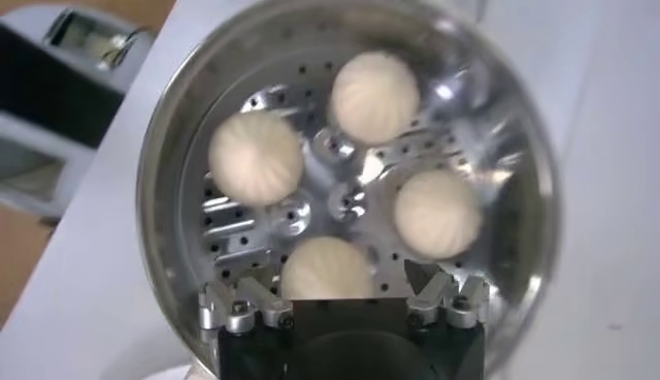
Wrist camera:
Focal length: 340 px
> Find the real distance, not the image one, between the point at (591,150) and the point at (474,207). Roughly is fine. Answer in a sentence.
Taking depth into account, the point at (591,150) and the point at (474,207) are 0.35 m apart.
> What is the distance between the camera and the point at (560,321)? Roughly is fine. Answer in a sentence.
From where the picture was taken, the point at (560,321) is about 0.45 m away.
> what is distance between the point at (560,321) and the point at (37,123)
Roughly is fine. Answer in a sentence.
The distance of the point at (560,321) from the point at (37,123) is about 1.08 m.
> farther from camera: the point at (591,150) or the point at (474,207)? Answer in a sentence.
Between the point at (591,150) and the point at (474,207), the greater distance from the camera belongs to the point at (591,150).
